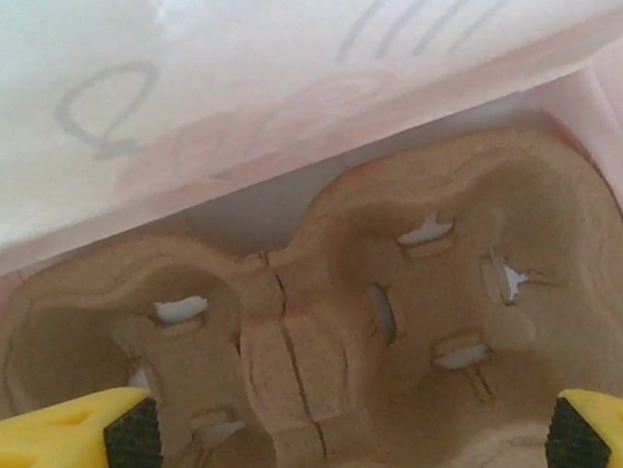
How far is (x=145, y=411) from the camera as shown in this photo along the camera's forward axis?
0.302 feet

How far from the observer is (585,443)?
79mm

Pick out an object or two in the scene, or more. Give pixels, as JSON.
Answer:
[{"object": "pulp cup carrier", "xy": [362, 293]}]

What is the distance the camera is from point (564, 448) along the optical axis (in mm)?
87

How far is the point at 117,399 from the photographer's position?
88 millimetres

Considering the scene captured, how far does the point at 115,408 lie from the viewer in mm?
86

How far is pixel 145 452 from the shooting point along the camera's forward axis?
93mm

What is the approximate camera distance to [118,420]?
83mm
